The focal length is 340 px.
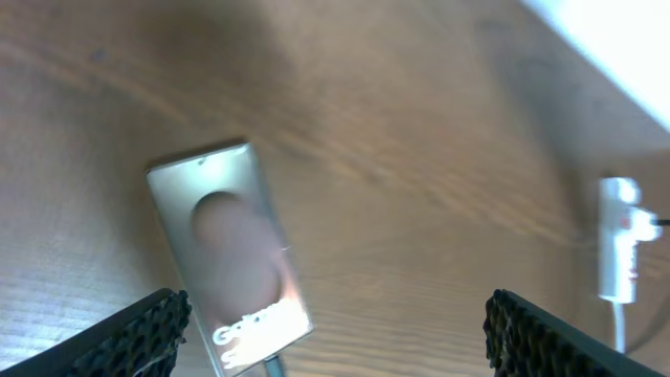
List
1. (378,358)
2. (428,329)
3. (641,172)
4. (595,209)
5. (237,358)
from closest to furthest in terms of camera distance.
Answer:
1. (237,358)
2. (378,358)
3. (428,329)
4. (595,209)
5. (641,172)

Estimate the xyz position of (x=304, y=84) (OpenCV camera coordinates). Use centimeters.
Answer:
(-3.1, -9.4, 30.6)

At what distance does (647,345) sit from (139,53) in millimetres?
905

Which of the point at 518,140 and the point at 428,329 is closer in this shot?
the point at 428,329

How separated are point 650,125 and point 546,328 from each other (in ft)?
3.054

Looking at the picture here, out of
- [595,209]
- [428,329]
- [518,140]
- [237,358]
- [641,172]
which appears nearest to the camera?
[237,358]

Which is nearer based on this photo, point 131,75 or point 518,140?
point 131,75

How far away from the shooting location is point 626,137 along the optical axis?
26.08 inches

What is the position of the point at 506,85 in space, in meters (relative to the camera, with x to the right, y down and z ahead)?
(0.232, -0.143, 0.466)

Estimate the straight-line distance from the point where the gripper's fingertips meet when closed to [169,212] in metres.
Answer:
0.180

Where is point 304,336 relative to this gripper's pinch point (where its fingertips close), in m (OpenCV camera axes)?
(-0.026, 0.085, 0.177)

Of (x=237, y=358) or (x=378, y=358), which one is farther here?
(x=378, y=358)

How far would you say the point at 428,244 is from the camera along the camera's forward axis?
1.204ft

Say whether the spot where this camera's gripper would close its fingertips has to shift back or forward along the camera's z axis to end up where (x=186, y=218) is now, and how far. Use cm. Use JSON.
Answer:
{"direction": "forward", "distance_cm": 14.3}

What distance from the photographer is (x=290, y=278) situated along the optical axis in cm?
27.3

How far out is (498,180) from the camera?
1.441 feet

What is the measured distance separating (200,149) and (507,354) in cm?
23.4

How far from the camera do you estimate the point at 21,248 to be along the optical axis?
0.200 m

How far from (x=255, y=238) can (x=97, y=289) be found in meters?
0.105

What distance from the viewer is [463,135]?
0.411 meters

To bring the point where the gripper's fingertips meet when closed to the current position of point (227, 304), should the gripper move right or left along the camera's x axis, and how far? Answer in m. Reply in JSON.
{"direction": "left", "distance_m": 0.080}

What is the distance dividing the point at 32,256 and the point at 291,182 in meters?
0.175

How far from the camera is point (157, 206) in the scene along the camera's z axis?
0.759ft

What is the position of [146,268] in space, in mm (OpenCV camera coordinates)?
(-131, 55, 231)

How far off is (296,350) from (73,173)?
0.682 feet

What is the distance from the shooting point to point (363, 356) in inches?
12.37

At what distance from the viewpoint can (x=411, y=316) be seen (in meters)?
0.347
